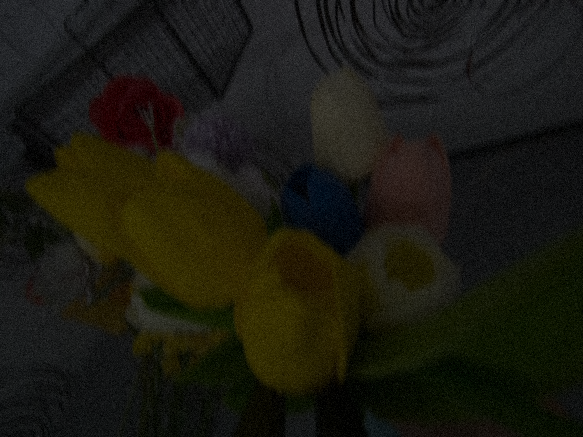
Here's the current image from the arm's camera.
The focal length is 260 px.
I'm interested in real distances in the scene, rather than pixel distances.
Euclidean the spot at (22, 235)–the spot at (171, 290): 32 cm
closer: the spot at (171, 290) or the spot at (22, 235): the spot at (171, 290)
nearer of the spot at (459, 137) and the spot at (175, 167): the spot at (175, 167)
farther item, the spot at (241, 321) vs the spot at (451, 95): the spot at (451, 95)
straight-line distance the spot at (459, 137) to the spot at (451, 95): 8 cm
